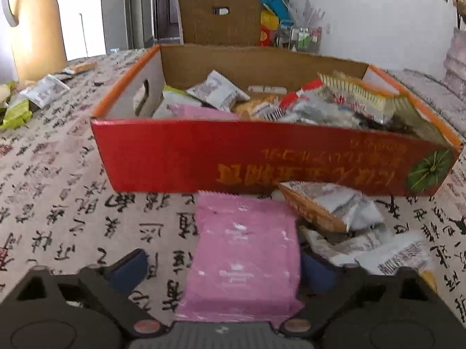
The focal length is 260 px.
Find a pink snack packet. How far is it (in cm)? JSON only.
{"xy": [245, 250], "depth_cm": 14.0}
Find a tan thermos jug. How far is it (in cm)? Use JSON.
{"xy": [35, 21], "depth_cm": 35.3}
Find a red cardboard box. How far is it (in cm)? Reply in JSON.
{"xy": [194, 158], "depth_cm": 17.2}
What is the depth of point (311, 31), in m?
1.655
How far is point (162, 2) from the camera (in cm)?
343.8
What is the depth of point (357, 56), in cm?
122.1
